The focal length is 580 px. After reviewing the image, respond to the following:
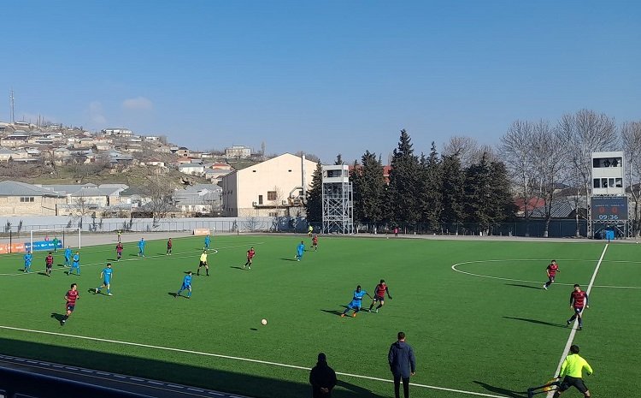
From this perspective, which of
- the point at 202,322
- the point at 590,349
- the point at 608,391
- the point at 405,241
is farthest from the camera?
the point at 405,241

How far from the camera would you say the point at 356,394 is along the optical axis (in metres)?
14.3

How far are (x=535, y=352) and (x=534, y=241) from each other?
5234 cm

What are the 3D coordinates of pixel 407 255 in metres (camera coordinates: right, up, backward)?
(7.49, -4.87, -50.38)

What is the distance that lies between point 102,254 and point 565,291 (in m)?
41.0

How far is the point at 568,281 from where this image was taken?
33.3 meters

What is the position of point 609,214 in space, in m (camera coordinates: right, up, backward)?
(33.97, -1.81, -68.50)

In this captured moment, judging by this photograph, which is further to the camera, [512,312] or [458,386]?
[512,312]

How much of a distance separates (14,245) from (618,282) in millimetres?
53586

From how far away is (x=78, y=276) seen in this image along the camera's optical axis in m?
38.1

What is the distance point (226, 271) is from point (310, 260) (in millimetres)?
8892

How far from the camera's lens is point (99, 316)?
2448 centimetres

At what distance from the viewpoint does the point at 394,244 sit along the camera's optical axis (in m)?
64.2

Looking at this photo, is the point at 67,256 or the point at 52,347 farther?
the point at 67,256

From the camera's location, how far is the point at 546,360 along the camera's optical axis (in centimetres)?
1686

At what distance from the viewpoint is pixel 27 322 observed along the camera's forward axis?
23.6 metres

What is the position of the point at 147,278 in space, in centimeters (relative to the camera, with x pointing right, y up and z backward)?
(-1082, -497, -3647)

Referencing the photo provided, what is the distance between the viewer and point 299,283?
3334 centimetres

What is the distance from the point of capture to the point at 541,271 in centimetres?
3781

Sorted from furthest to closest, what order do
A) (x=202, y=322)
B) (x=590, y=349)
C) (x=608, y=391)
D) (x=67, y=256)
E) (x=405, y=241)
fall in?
1. (x=405, y=241)
2. (x=67, y=256)
3. (x=202, y=322)
4. (x=590, y=349)
5. (x=608, y=391)

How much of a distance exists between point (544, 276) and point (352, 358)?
21.8 m

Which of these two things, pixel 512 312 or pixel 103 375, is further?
pixel 512 312

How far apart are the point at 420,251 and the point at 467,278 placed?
2008 cm
